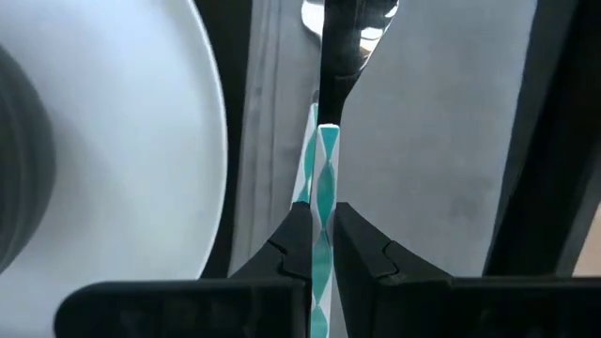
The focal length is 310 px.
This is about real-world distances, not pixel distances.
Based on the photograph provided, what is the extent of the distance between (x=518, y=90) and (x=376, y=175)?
0.236ft

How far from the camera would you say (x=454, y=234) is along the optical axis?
14.7cm

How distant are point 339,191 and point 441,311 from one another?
111 millimetres

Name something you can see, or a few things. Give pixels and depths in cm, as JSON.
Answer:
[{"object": "teal-handled utensil", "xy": [324, 178], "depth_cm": 10.7}]

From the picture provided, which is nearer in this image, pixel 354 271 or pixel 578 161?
pixel 354 271

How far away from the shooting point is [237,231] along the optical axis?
0.517 ft

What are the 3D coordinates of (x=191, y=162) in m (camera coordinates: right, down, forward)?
(-0.053, -0.002, 0.151)

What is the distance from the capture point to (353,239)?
2.98 inches

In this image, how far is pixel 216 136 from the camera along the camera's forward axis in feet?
0.470

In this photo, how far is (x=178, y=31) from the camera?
0.139 m

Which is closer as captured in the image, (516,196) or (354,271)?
(354,271)

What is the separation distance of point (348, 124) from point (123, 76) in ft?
0.374

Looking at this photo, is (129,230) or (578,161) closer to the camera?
(578,161)

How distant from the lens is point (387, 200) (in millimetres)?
148

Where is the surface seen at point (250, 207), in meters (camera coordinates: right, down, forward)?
(-0.025, 0.021, 0.155)

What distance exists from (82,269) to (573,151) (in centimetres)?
25.6

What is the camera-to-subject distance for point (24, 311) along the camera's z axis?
0.591ft

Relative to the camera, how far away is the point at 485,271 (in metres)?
0.147
